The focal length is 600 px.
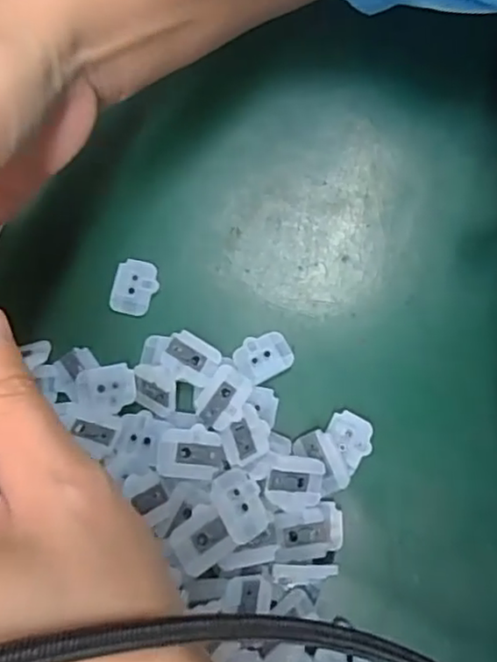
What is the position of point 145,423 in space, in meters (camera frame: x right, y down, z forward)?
(-0.037, 0.031, 0.231)

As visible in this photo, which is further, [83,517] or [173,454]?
[173,454]

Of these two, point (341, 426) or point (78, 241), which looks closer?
point (341, 426)

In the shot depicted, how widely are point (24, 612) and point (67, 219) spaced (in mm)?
166

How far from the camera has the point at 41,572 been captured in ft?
0.452

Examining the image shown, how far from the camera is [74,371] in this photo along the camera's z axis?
0.791 feet

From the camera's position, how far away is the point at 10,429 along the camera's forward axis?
6.08 inches

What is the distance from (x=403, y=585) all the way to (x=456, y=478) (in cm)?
4.2

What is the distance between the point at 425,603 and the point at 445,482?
0.041 metres

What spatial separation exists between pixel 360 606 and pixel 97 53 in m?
0.207

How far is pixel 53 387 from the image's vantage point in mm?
239

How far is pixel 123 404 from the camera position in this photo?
23.7 centimetres

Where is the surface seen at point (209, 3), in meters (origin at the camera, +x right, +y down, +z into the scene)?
(-0.014, -0.118, 0.197)

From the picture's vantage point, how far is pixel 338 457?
0.231 meters

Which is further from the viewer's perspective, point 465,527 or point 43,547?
point 465,527

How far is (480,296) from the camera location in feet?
0.811

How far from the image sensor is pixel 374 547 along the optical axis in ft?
0.778

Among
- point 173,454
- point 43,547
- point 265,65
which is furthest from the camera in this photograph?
point 265,65

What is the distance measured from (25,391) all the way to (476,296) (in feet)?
0.580

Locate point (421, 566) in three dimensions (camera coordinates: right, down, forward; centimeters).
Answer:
(6.3, 8.1, 23.6)

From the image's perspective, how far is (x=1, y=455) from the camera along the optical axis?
0.153m

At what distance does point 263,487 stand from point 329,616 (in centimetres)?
5.0

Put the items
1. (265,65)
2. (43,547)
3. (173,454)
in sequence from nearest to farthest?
(43,547), (173,454), (265,65)
